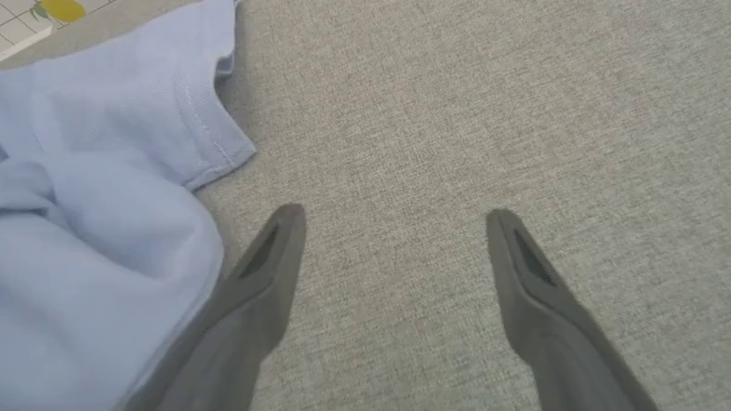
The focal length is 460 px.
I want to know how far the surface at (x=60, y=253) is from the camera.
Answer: Roughly 14 cm
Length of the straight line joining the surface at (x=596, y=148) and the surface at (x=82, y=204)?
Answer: Roughly 18 cm
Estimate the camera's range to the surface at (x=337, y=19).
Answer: Roughly 21 cm
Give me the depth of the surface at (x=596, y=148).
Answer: Roughly 15 cm
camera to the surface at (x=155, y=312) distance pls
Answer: Roughly 14 cm
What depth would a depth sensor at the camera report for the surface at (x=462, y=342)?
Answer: Roughly 14 cm
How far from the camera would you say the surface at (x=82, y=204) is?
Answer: Roughly 16 cm
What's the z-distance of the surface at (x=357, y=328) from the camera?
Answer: Roughly 15 cm
